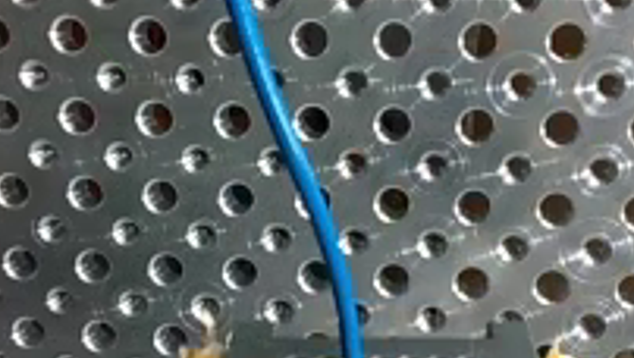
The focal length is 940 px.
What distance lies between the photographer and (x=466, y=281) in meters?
0.24

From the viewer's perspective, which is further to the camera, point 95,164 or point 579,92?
point 95,164

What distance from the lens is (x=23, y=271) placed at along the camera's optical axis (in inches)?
10.25

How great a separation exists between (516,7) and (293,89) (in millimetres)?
56

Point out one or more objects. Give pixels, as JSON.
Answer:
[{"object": "blue cable", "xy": [287, 130]}]

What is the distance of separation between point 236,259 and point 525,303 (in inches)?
2.99

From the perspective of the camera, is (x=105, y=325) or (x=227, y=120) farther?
(x=105, y=325)

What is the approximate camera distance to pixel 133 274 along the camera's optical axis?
0.25 m

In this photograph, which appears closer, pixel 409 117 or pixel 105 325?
pixel 409 117

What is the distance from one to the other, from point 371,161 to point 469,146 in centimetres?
2.4

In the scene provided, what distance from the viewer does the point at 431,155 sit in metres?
0.23

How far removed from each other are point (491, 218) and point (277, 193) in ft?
0.18

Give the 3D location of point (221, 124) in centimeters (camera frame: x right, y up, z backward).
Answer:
(-2.4, 1.4, -24.0)

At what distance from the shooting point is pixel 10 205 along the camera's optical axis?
25.5 centimetres

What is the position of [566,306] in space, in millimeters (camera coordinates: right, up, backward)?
(63, -32, -233)

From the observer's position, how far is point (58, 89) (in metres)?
0.24

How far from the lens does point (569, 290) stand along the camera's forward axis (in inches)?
9.18

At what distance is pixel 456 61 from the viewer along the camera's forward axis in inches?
8.83
